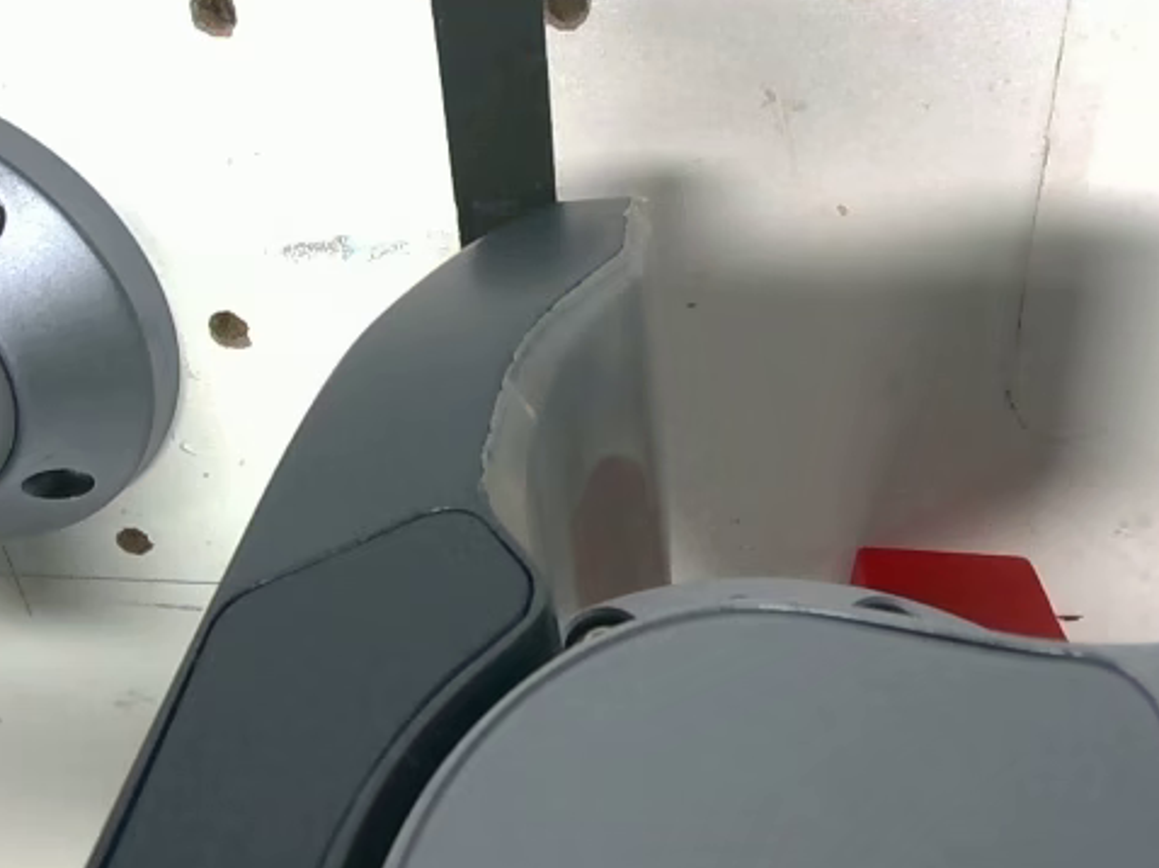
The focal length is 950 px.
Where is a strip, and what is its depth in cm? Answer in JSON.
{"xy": [493, 90], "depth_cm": 17.4}
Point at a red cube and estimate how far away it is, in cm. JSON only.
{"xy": [956, 585], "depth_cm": 21.3}
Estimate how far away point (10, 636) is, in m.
0.248
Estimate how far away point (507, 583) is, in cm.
7.1
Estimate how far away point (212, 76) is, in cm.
17.6
